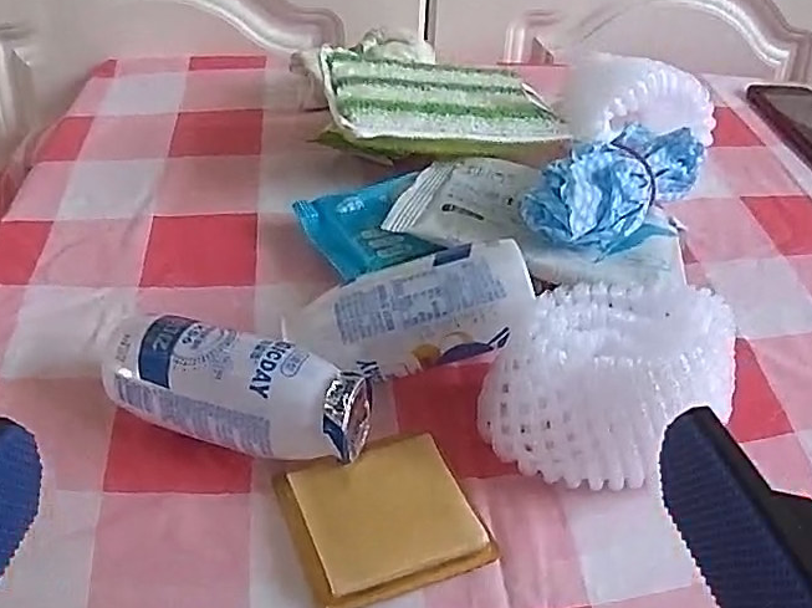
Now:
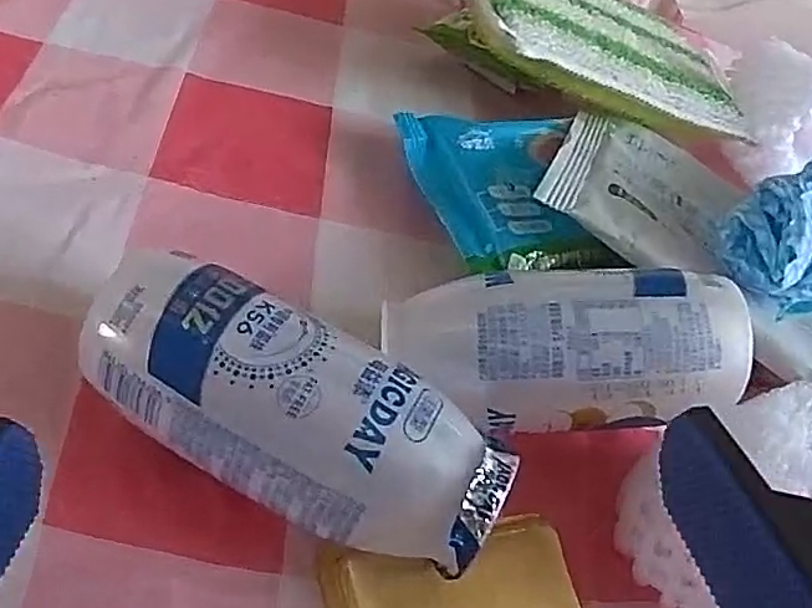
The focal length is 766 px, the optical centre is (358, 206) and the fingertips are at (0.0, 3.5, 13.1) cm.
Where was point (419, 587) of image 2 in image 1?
[335, 479]
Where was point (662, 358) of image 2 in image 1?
[458, 300]
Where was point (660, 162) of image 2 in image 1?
[497, 178]
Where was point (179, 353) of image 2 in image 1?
[153, 364]
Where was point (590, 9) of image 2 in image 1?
[423, 86]
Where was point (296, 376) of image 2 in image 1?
[217, 357]
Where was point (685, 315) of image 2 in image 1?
[469, 268]
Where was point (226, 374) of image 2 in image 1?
[180, 367]
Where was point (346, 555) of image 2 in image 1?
[284, 468]
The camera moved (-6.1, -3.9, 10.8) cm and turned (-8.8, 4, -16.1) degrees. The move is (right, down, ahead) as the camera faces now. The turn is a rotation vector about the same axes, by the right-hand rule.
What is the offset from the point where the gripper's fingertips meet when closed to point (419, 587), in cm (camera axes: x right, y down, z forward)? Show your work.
In image 1: (335, 479)
Lens distortion: too large to triangulate
Depth by eye ≈ 15.8 cm
Right of the camera ≈ 1.4 cm
Down from the camera ≈ 8.6 cm
From the fingertips = (right, down, depth) − fingertips = (1.4, 8.6, 15.8) − (0.0, 3.5, 13.1) = (1.4, 5.1, 2.7) cm
Would the fingertips close on that exact spot? no
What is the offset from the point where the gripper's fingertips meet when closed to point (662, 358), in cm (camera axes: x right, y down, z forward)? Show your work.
In image 1: (458, 300)
Lens distortion: too large to triangulate
Depth by eye ≈ 17.2 cm
Right of the camera ≈ 7.3 cm
Down from the camera ≈ 3.7 cm
From the fingertips = (right, down, depth) − fingertips = (7.3, 3.7, 17.2) − (0.0, 3.5, 13.1) = (7.3, 0.2, 4.1) cm
Would the fingertips close on that exact spot? no
